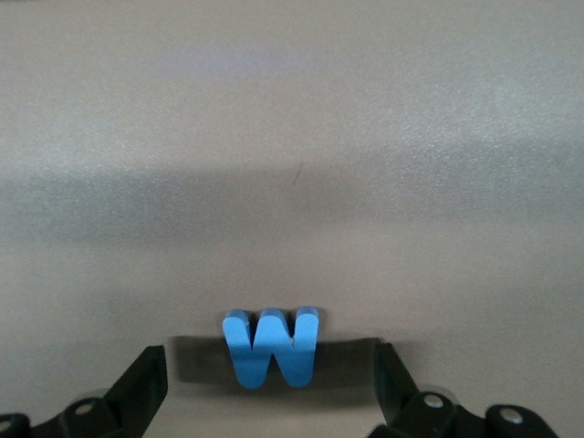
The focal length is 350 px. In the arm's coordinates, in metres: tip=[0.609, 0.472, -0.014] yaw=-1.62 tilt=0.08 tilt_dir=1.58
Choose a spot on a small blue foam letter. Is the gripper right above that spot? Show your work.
Small blue foam letter: pixel (293, 353)
Spot straight below the gripper: (270, 348)
Error right in the picture ≈ 0.013 m
Error up in the picture ≈ 0.009 m
Picture right, in the arm's axes = (cos(yaw), sin(yaw)) = (cos(-1.62), sin(-1.62)) = (-0.049, -0.999)
Picture up, in the arm's axes = (-sin(yaw), cos(yaw)) = (0.999, -0.049)
Move = error right × picture right + error up × picture up = 0.013 × (-0.049, -0.999) + 0.009 × (0.999, -0.049) = (0.008, -0.013) m
Target = tip + move = (0.609, 0.472) + (0.008, -0.013) = (0.617, 0.459) m
Distance to move = √(0.008² + (-0.013)²) = 0.015 m
Lined up (within 0.02 m)? 0.015 < 0.02, so yes
